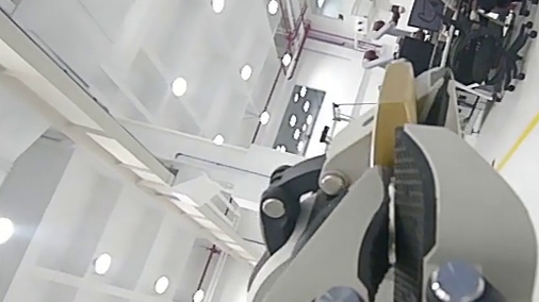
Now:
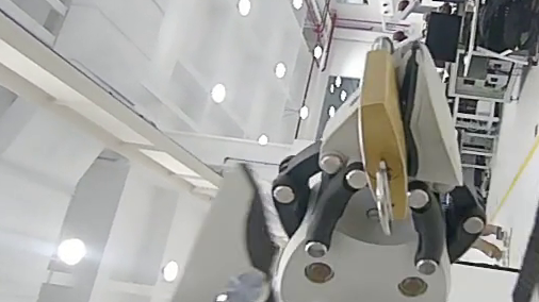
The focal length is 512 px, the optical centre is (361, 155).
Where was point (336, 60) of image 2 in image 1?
[303, 70]
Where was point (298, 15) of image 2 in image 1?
[272, 20]
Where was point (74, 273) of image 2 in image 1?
out of view
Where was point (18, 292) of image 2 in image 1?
out of view
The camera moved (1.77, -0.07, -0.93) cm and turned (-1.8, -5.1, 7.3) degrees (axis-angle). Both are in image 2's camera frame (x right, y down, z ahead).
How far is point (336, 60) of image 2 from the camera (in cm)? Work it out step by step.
In image 1: (303, 70)
Lens distortion: small
Without the rotation = (303, 70) rotated by (1.8, 5.1, -7.3) degrees = (337, 59)
Disparity in x = 337 - 336 = 1 px, too small to triangulate
Estimated depth ≈ 769.0 cm
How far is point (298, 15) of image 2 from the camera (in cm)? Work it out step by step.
In image 1: (272, 20)
Lens distortion: small
Without the rotation = (272, 20) rotated by (1.8, 5.1, -7.3) degrees = (300, 14)
Disparity in x = 300 - 298 = 2 px, too small to triangulate
Estimated depth ≈ 767.9 cm
